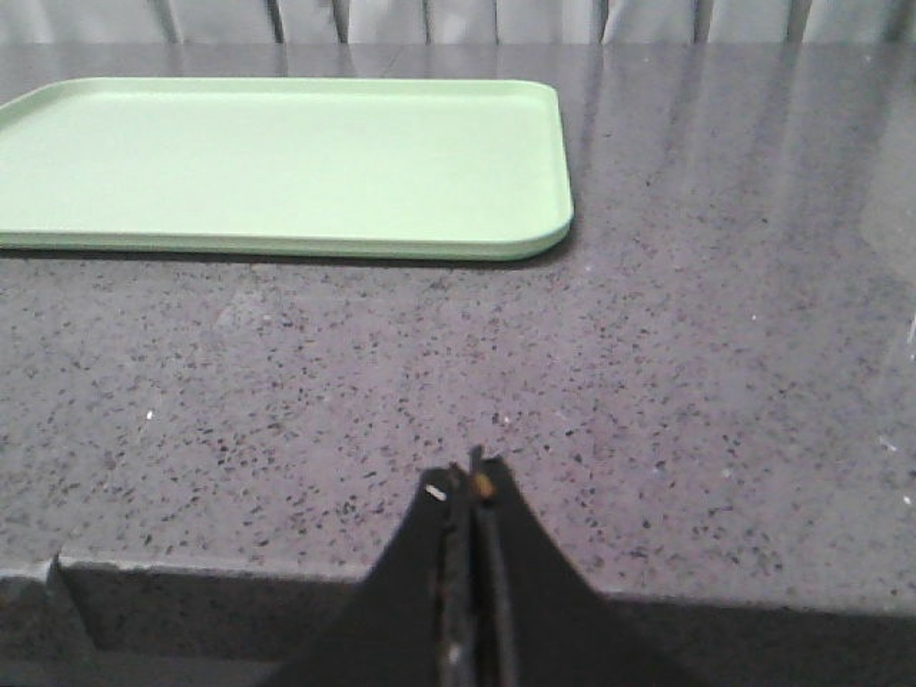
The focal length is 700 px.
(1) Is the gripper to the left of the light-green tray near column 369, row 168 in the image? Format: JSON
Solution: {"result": false}
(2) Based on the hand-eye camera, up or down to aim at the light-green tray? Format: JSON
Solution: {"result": "up"}
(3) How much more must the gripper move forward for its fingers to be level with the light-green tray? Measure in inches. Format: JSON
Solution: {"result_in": 12.3}
